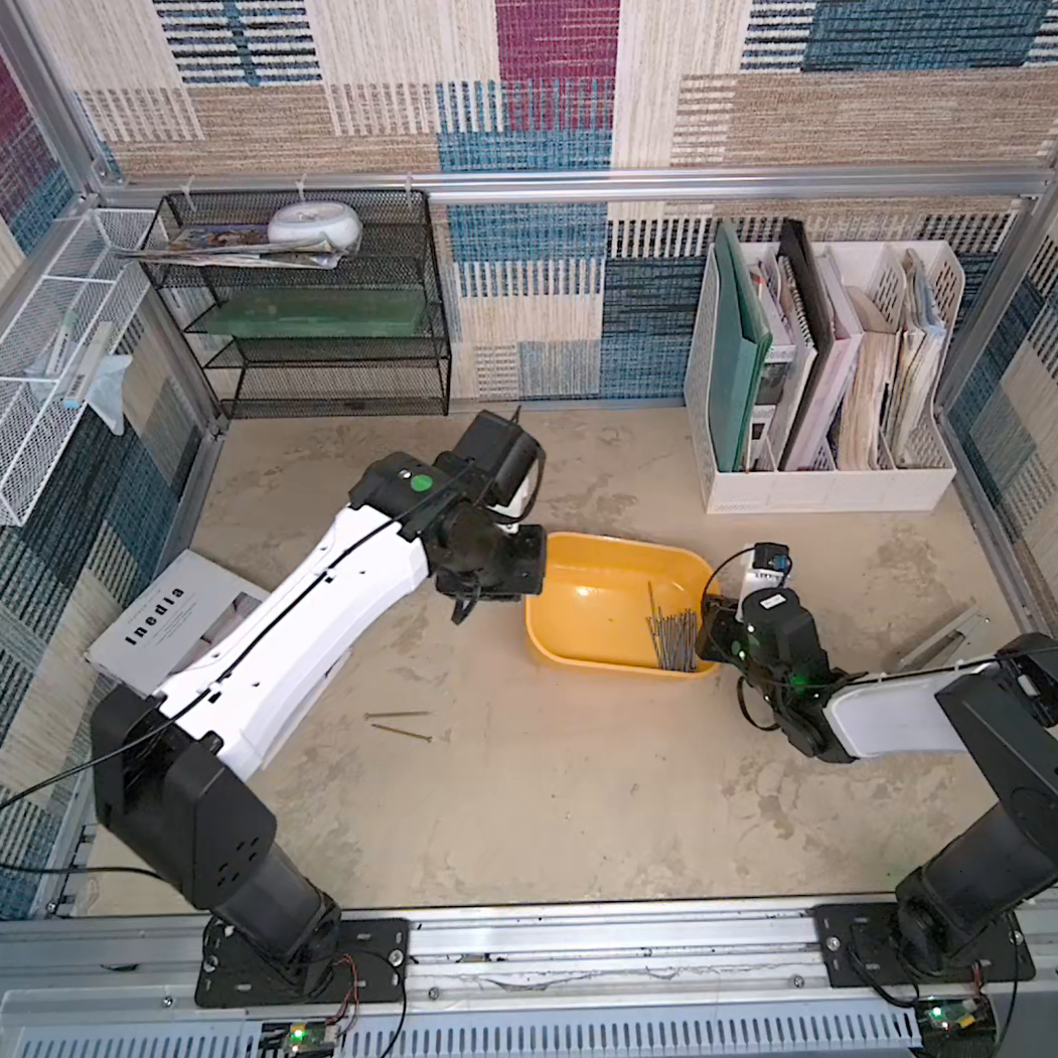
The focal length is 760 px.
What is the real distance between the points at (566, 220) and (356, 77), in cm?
30.7
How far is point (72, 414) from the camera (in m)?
0.758
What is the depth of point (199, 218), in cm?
96.0
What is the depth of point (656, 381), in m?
1.245
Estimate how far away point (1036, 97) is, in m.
0.902
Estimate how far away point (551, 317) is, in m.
1.144
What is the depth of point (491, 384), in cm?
123.1
